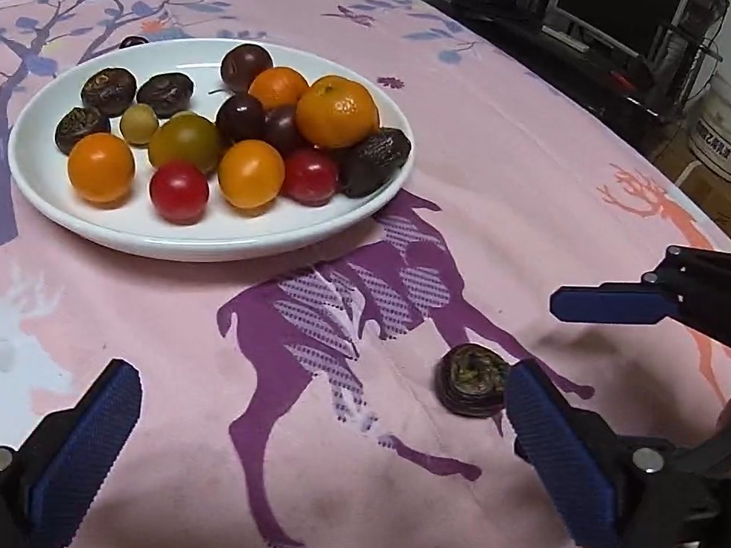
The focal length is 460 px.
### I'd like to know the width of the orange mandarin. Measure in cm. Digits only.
4.4

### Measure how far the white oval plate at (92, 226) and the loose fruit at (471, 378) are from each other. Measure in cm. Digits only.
17.4

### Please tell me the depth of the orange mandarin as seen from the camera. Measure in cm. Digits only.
22.8

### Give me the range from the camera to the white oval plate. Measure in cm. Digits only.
17.8

